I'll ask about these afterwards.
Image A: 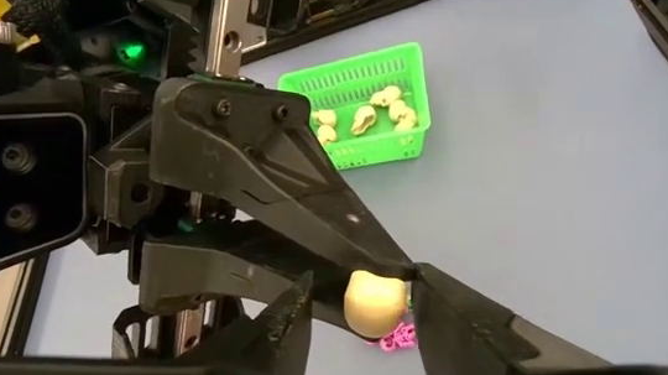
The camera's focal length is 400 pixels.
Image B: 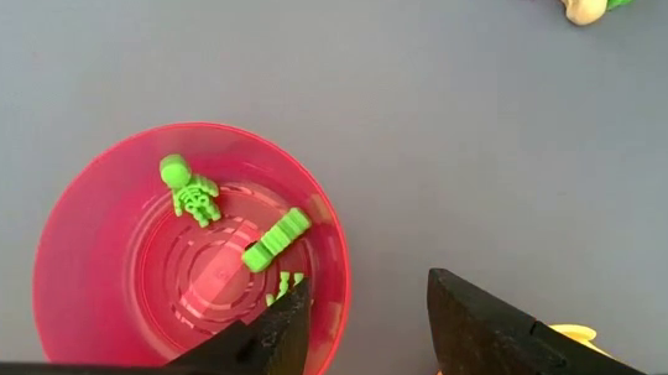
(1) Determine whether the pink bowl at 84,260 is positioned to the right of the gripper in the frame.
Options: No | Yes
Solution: No
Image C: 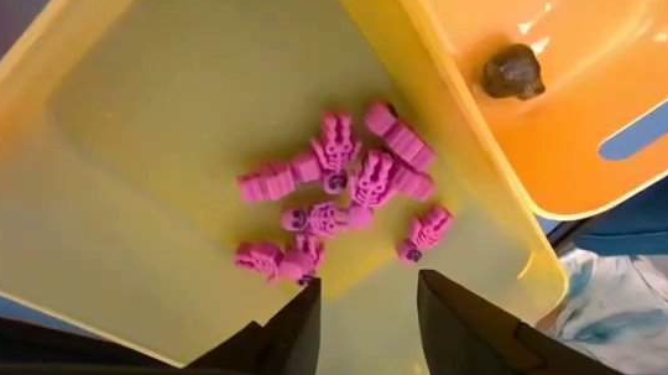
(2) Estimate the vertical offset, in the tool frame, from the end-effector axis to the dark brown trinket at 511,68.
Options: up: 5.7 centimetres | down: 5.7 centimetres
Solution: up: 5.7 centimetres
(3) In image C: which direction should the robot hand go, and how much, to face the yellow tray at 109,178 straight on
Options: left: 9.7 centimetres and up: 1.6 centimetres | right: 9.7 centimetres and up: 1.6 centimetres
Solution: left: 9.7 centimetres and up: 1.6 centimetres
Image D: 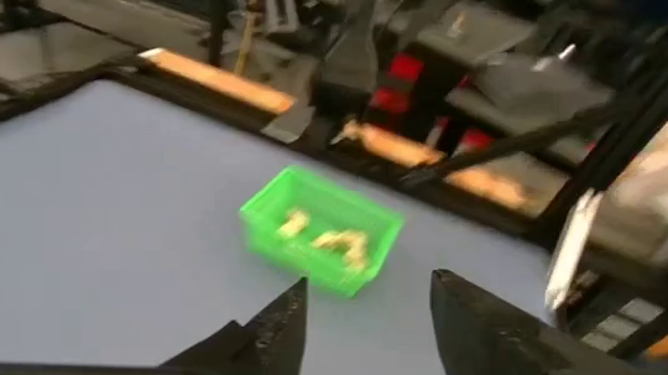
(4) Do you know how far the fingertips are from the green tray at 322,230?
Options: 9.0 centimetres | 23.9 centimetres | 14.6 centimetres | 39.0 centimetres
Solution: 39.0 centimetres
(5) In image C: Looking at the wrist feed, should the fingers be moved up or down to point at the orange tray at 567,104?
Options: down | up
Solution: up
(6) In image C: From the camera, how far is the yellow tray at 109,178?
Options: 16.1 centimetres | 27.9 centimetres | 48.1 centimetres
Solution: 16.1 centimetres
